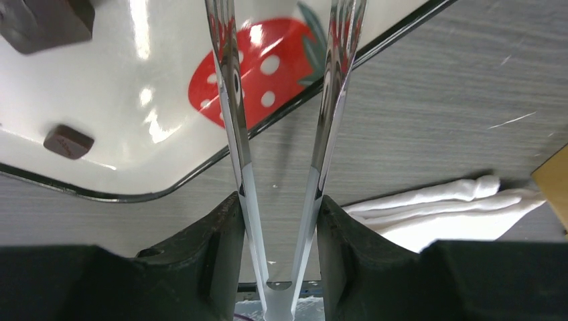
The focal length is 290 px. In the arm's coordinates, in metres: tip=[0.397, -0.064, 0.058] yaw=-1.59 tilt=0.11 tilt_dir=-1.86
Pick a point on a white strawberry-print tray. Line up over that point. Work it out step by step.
White strawberry-print tray: pixel (134, 80)
Going straight down, the gripper lands at: (272, 138)
Error right in the image ≈ -0.062 m
Error up in the image ≈ 0.050 m
Image right, in the arm's axes = (cos(yaw), sin(yaw)) = (cos(-1.59), sin(-1.59)) = (-0.019, -1.000)
Image up, in the arm's axes = (-sin(yaw), cos(yaw)) = (1.000, -0.019)
Move = error right · image right + error up · image up = -0.062 · (-0.019, -1.000) + 0.050 · (1.000, -0.019) = (0.051, 0.061) m
Goal = tip + move = (0.397, -0.064) + (0.051, 0.061) = (0.448, -0.003) m
Length of the move = √(0.051² + 0.061²) = 0.080 m
Already lined up (within 0.02 m)? 0.080 ≥ 0.02, so no
